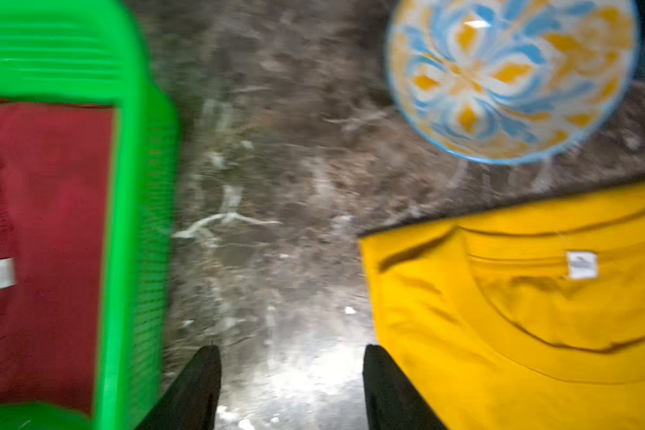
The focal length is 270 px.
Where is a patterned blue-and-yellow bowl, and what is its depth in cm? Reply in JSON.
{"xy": [512, 46], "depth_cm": 18.7}
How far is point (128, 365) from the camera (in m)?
0.163
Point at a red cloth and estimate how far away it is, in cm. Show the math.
Pixel: (27, 172)
Edges: (11, 402), (32, 102)
Apparent size = sqrt((32 - 11)**2 + (402 - 102)**2) = 301 px
Physical size ~ 27.2 cm
Depth = focal length * physical size / apparent size = 270 * 27.2 / 301 = 24.4 cm
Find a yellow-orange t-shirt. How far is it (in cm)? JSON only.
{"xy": [533, 344], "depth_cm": 19.0}
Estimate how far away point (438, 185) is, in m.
0.212
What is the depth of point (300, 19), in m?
0.231
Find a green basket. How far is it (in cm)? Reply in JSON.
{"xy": [16, 35], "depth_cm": 19.5}
